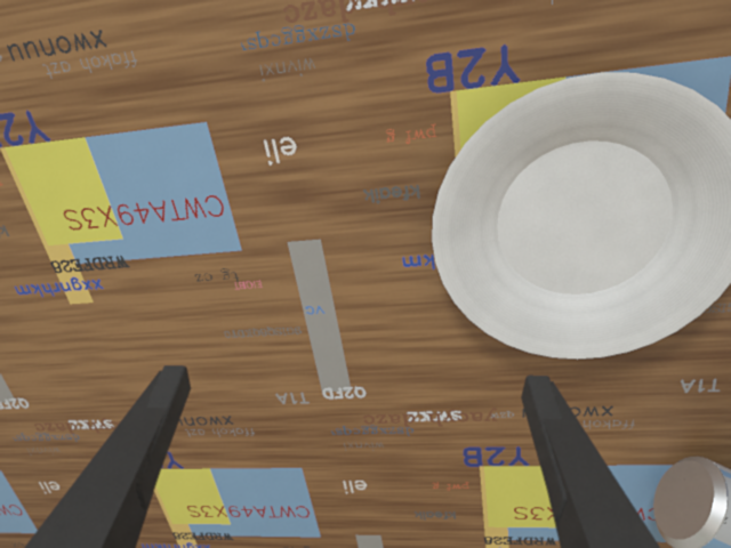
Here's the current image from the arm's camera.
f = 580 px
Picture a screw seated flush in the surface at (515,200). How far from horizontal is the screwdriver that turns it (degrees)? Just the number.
90
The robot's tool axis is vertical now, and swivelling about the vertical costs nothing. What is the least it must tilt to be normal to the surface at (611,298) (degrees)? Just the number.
29
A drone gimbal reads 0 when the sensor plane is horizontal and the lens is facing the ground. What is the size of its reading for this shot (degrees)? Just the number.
30
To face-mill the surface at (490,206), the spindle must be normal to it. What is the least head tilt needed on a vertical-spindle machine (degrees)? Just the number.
29
